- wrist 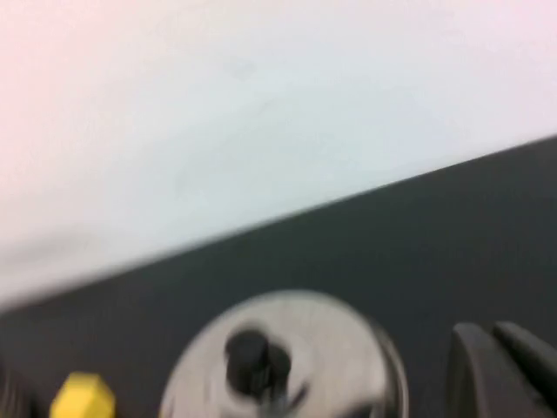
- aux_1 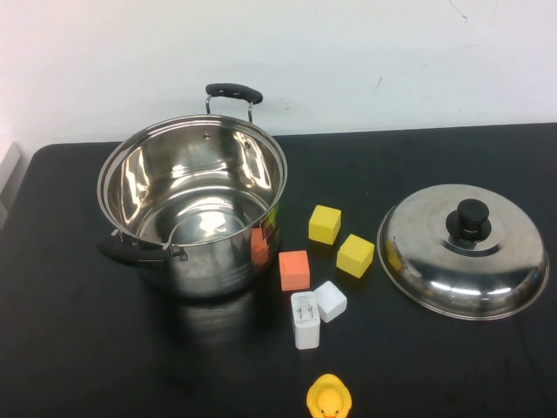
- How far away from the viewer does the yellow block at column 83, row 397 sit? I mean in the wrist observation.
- 455 millimeters
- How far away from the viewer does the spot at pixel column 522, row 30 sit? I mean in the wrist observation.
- 560 millimeters
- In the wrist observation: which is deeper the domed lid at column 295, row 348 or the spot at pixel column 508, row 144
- The spot at pixel column 508, row 144
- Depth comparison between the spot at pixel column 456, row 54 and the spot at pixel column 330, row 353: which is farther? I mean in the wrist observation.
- The spot at pixel column 456, row 54
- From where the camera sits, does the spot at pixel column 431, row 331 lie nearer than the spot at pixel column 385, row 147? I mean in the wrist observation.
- Yes
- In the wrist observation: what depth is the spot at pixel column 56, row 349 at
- 575 millimeters
